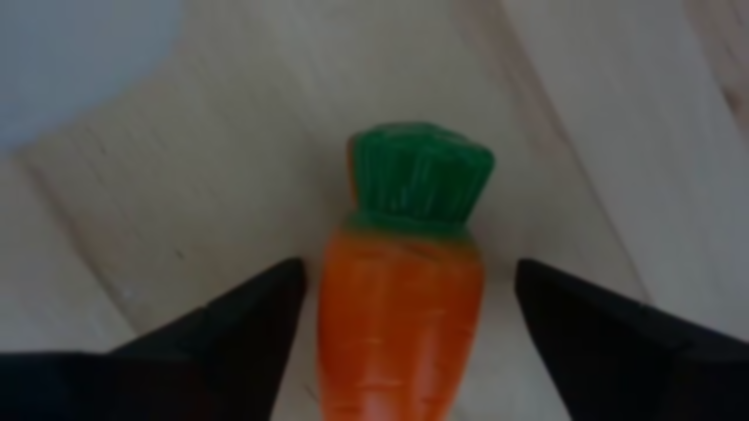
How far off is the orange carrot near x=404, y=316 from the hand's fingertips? Roughly 3 cm.
